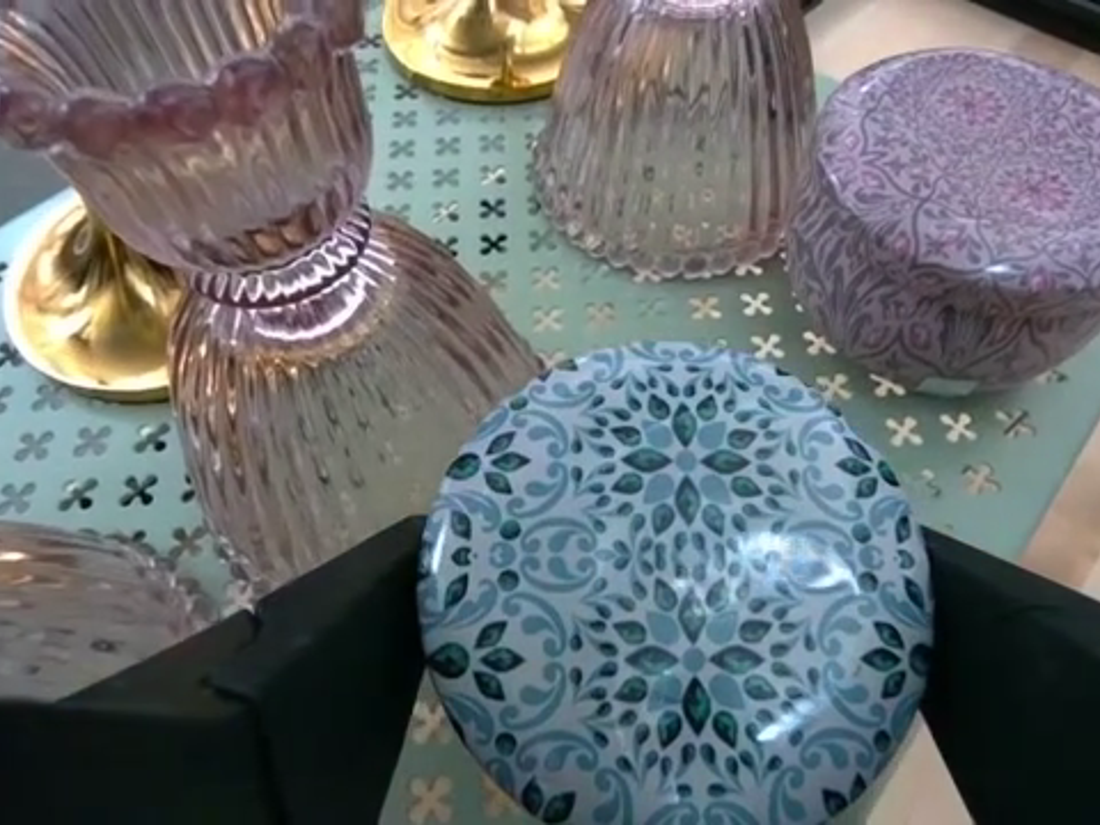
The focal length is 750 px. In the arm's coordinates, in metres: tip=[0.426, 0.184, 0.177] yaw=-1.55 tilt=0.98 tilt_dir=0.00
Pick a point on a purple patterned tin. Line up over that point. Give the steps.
Purple patterned tin: at (988, 209)
Spot straight below the gripper: (661, 549)
Gap right in the picture ≈ 0.051 m
Gap up in the picture ≈ 0.046 m
Picture right, in the arm's axes = (cos(yaw), sin(yaw)) = (cos(-1.55), sin(-1.55)) = (0.021, -1.000)
Picture up, in the arm's axes = (-sin(yaw), cos(yaw)) = (1.000, 0.021)
Move = gap right × picture right + gap up × picture up = 0.051 × (0.021, -1.000) + 0.046 × (1.000, 0.021) = (0.047, -0.050) m
Goal = tip + move = (0.426, 0.184) + (0.047, -0.050) = (0.473, 0.134) m
Distance to move = √(0.047² + (-0.050)²) = 0.069 m
Lined up before moving (within 0.02 m)? 0.069 ≥ 0.02, so no
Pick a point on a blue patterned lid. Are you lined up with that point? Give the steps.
Blue patterned lid: at (679, 606)
Spot straight below the gripper: (661, 549)
Gap right in the picture ≈ -0.001 m
Gap up in the picture ≈ -0.018 m
Picture right, in the arm's axes = (cos(yaw), sin(yaw)) = (cos(-1.55), sin(-1.55)) = (0.021, -1.000)
Picture up, in the arm's axes = (-sin(yaw), cos(yaw)) = (1.000, 0.021)
Move = gap right × picture right + gap up × picture up = -0.001 × (0.021, -1.000) + (-0.018) × (1.000, 0.021) = (-0.018, 0.001) m
Goal = tip + move = (0.426, 0.184) + (-0.018, 0.001) = (0.408, 0.185) m
Distance to move = √((-0.018)² + 0.001²) = 0.018 m
Lined up (within 0.02 m)? 0.018 < 0.02, so yes
